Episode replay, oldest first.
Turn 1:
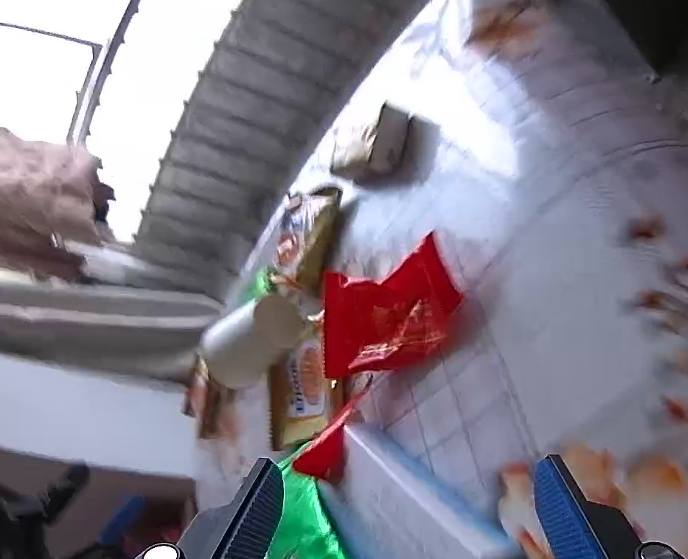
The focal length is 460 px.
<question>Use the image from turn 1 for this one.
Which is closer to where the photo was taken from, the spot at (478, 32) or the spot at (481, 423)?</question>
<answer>spot at (481, 423)</answer>
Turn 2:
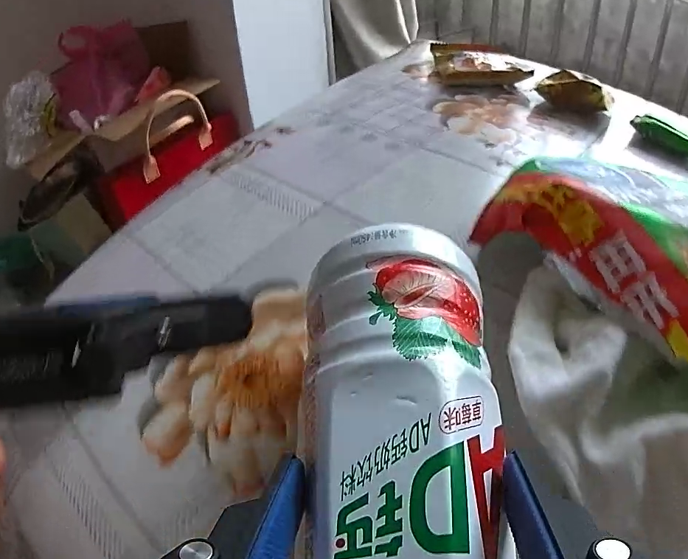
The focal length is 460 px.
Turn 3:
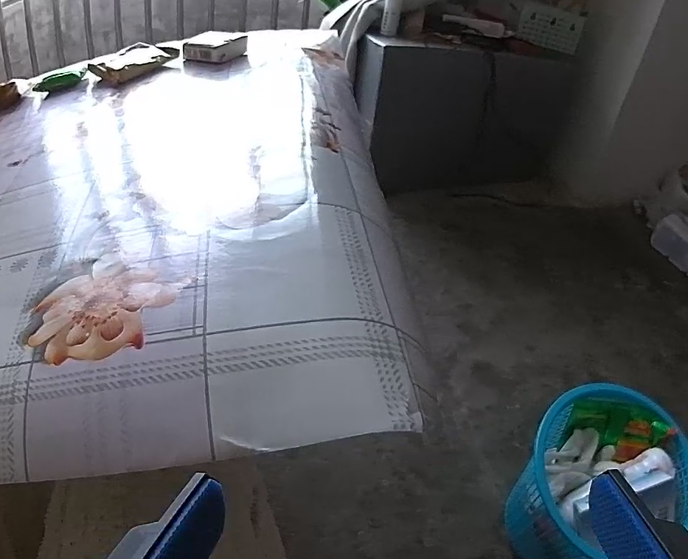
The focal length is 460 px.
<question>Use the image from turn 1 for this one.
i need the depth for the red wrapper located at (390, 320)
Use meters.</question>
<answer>0.258</answer>
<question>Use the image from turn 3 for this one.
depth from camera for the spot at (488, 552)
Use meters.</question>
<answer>0.546</answer>
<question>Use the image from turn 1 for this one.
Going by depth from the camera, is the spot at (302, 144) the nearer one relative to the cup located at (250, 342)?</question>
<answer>No.</answer>
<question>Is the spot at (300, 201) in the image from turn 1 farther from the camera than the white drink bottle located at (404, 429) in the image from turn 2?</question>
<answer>Yes.</answer>
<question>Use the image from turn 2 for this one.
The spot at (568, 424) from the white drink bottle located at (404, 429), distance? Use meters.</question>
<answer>0.076</answer>
